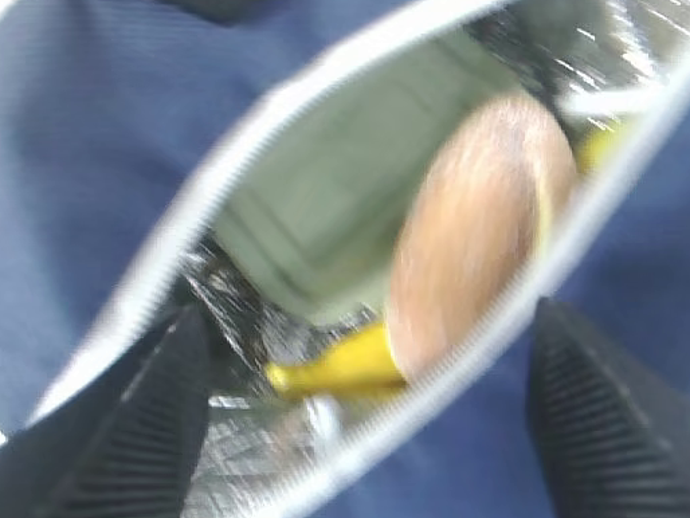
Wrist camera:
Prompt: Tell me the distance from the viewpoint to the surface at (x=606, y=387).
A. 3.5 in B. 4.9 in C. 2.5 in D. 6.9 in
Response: A.

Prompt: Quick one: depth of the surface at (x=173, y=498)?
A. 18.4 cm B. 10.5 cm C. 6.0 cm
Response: B.

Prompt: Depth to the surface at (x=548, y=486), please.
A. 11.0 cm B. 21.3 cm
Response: A.

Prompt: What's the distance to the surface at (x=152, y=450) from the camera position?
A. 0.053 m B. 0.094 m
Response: B.

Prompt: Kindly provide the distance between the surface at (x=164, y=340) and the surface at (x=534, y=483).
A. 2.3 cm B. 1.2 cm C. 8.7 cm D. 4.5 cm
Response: C.

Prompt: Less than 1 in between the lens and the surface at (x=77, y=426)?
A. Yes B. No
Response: B.

